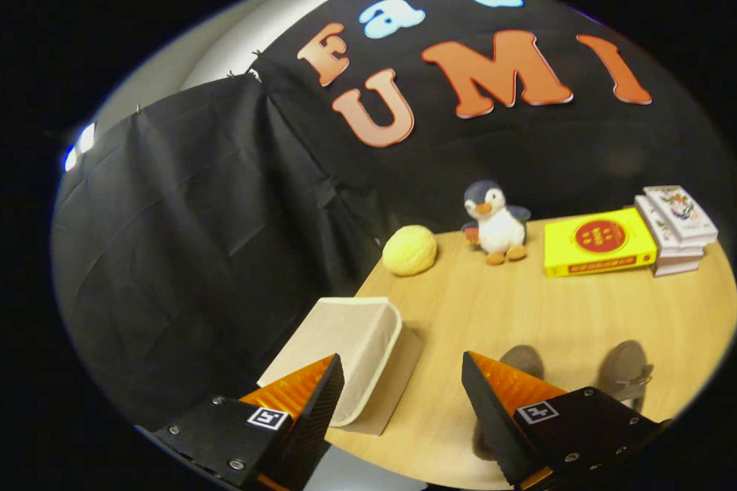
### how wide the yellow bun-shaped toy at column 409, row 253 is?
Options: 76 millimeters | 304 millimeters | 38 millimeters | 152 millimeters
152 millimeters

